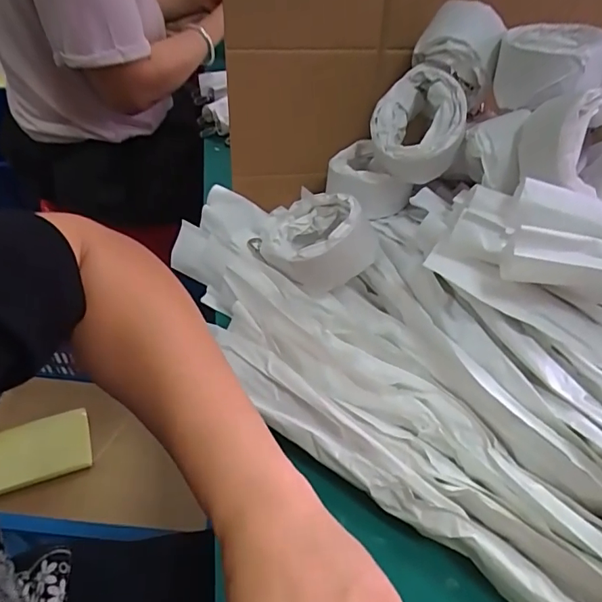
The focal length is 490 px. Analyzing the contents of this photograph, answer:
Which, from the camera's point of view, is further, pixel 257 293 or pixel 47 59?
pixel 47 59

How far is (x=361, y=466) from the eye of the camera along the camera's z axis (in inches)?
14.94

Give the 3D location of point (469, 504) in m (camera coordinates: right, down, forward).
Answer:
(0.126, 0.153, 0.368)

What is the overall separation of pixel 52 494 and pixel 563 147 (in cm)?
115.4

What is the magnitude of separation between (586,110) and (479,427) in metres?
0.257

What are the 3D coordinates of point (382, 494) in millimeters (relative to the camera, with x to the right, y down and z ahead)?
(63, 149, 376)

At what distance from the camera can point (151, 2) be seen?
40.86 inches

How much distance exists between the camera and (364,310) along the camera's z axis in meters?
0.458

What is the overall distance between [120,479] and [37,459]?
0.194m

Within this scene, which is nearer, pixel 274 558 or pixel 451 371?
pixel 274 558

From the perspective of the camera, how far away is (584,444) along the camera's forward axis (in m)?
0.337

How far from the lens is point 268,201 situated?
621 millimetres

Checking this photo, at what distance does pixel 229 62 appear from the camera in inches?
21.55

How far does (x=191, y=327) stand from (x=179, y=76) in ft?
1.811

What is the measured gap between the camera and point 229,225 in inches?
22.46

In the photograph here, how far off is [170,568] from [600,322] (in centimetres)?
45.3

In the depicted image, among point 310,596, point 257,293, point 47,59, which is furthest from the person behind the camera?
point 47,59

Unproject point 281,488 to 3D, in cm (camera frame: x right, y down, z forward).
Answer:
(-1.0, 9.5, 24.8)

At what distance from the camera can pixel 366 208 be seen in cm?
52.0

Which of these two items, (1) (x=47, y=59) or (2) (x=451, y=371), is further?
(1) (x=47, y=59)

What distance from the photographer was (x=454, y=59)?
465 millimetres

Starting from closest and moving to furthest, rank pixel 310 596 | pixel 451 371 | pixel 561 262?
pixel 310 596 < pixel 561 262 < pixel 451 371

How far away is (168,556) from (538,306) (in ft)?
1.369
